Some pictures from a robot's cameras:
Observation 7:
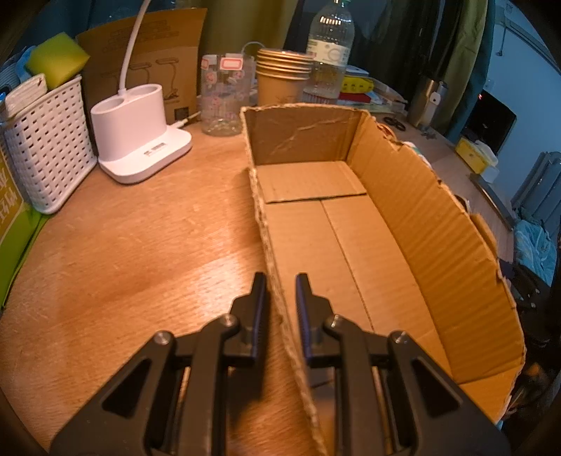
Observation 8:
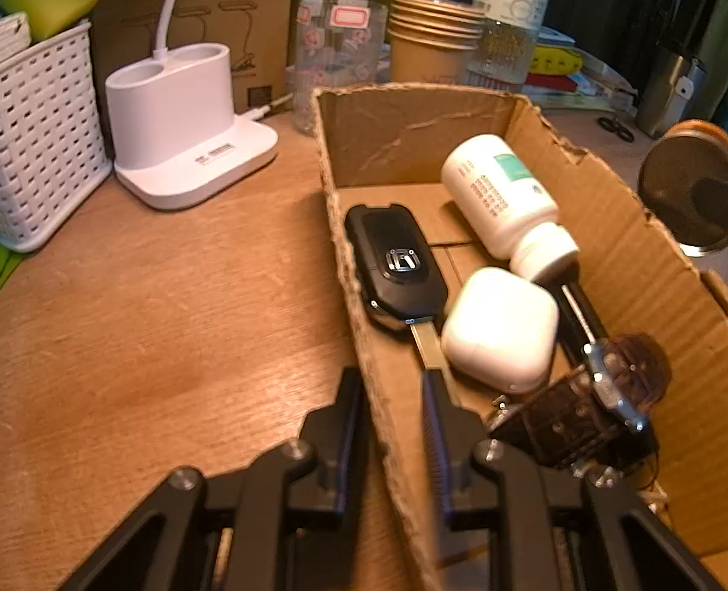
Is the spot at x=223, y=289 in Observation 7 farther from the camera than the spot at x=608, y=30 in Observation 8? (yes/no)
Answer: no
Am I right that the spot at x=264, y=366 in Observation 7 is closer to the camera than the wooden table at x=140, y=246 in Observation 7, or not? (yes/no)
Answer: yes
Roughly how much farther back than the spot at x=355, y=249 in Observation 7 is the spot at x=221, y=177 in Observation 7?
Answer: 4.0 centimeters
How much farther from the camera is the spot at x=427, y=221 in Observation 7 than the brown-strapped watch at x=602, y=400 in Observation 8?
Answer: 5.4 centimeters
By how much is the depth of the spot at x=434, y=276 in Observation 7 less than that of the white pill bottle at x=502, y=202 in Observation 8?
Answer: 3.1 centimeters
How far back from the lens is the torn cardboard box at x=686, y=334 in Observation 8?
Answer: 10.2 centimeters
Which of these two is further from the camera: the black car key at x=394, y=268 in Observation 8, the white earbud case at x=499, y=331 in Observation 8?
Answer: the black car key
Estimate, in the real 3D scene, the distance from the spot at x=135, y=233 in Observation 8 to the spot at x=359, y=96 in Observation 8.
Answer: 14.4 centimeters
